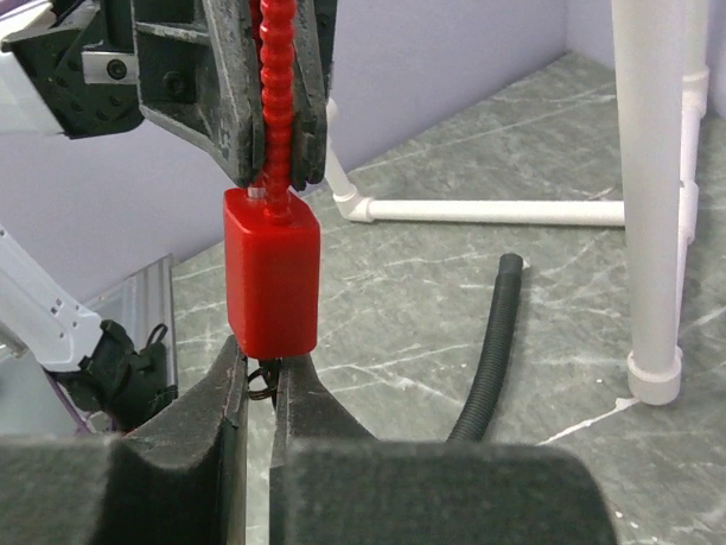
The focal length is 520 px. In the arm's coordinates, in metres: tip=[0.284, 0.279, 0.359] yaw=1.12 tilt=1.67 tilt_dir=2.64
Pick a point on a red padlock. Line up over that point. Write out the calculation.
Red padlock: at (272, 271)
Going straight down, the gripper lands: below the image
Gap right in the image ≈ 0.021 m
Gap up in the image ≈ -0.018 m (measured in the arm's xy plane; from this camera angle, the point appears above the landing spot)
Image right, in the arm's axes = (cos(yaw), sin(yaw)) = (cos(1.12), sin(1.12)) = (0.436, 0.900)
Image up, in the arm's axes = (-sin(yaw), cos(yaw)) = (-0.900, 0.436)
Move = gap right × image right + gap up × image up = 0.021 × (0.436, 0.900) + (-0.018) × (-0.900, 0.436) = (0.025, 0.011) m
Target = tip + move = (0.284, 0.279) + (0.025, 0.011) = (0.309, 0.290) m
Distance to move = √(0.025² + 0.011²) = 0.027 m
Lined up to begin with (within 0.02 m)? 0.027 ≥ 0.02, so no
